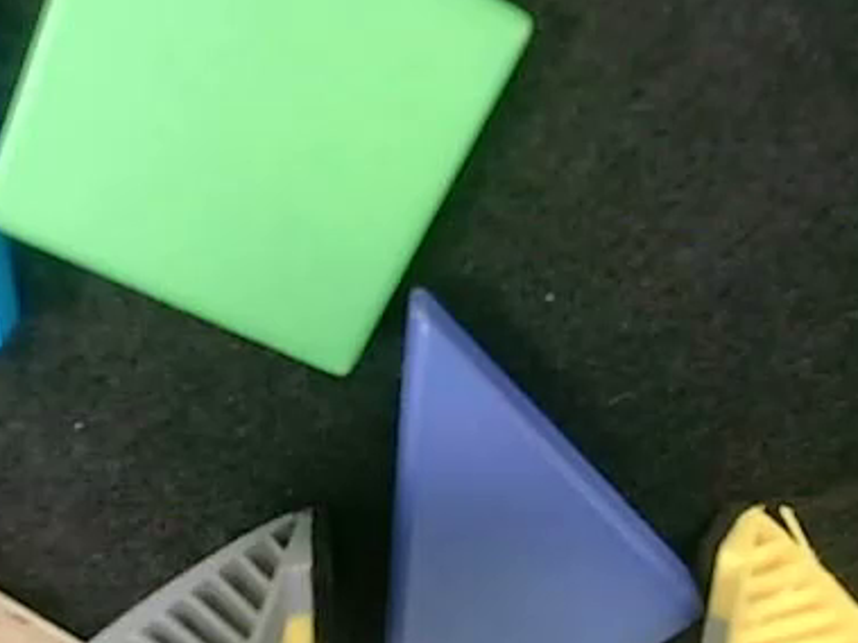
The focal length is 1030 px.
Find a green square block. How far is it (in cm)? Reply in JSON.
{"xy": [256, 91], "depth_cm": 9.9}
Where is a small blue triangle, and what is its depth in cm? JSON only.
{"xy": [533, 585], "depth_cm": 12.4}
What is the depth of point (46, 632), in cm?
12.5
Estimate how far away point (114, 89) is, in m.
0.10
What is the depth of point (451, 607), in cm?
12.5
